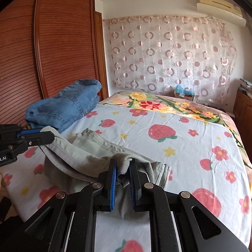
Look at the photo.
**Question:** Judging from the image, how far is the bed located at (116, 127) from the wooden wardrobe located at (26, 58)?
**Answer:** around 84.4 cm

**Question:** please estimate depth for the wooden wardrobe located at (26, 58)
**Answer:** around 56.5 cm

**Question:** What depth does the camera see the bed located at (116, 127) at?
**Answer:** around 31.4 cm

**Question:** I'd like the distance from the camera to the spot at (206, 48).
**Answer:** around 116.5 cm

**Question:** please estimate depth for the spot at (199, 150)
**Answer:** around 22.4 cm

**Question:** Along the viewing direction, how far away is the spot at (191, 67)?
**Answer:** around 139.2 cm

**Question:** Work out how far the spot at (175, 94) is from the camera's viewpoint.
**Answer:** around 163.9 cm

